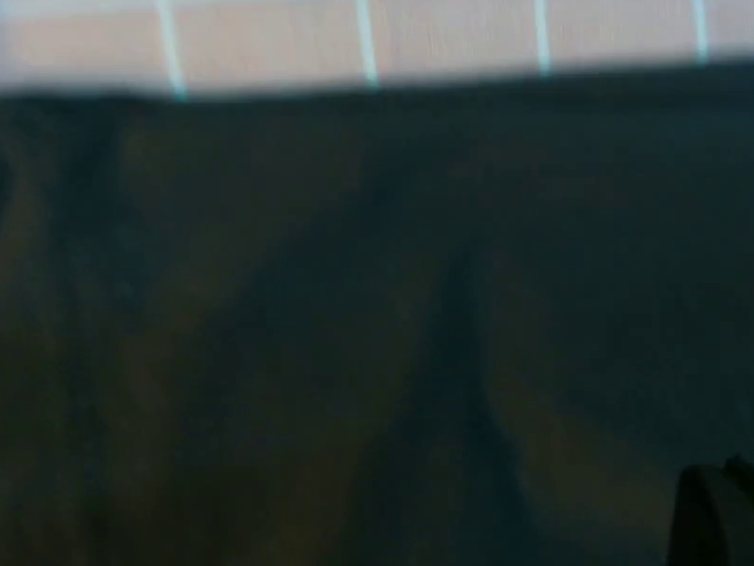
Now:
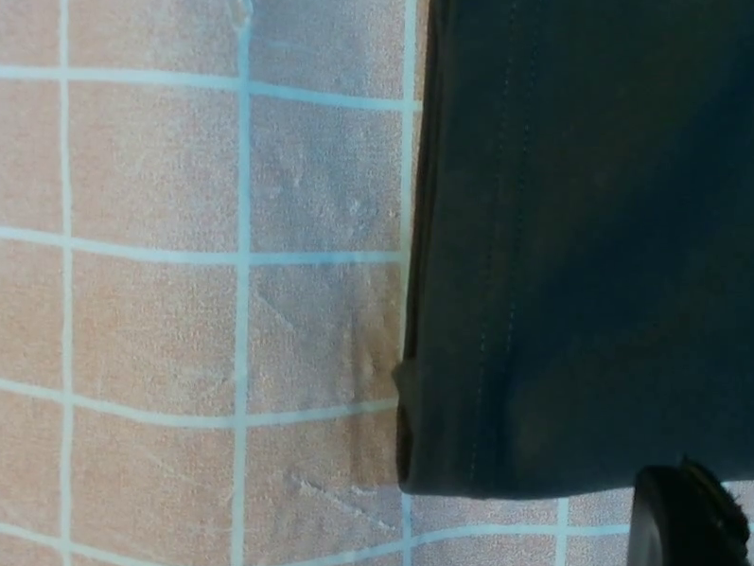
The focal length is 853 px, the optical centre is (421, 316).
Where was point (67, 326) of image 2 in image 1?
out of view
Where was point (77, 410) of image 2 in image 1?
out of view
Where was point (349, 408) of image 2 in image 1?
out of view
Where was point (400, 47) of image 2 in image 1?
out of view
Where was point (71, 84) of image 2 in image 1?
out of view
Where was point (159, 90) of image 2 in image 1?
out of view
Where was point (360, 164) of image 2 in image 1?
out of view
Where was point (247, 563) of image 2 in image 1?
out of view
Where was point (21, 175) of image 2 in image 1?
out of view
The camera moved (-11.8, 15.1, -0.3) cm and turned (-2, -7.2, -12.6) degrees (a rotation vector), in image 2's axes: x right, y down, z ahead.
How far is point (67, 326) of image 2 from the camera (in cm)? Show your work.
Match in image 1: out of view, so can't triangulate
Estimated depth ≈ 22.4 cm
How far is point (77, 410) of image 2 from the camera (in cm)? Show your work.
Match in image 1: out of view, so can't triangulate
Estimated depth ≈ 22.7 cm
